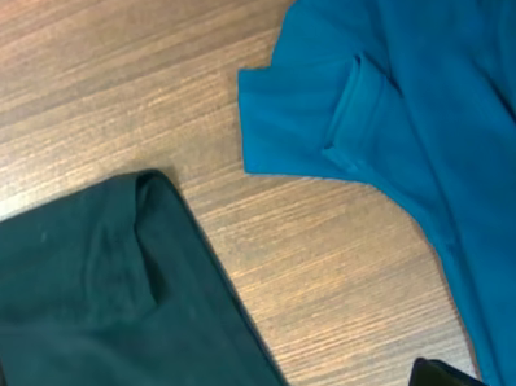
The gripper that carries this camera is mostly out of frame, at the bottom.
- end effector line-up move for the bright blue garment seen at x=446, y=96: 16 cm right; 3 cm up.
- fingertip distance (the shirt seen at x=83, y=289): 26 cm.
- the bright blue garment seen at x=446, y=96 ahead of fingertips along the gripper's axis: 24 cm.
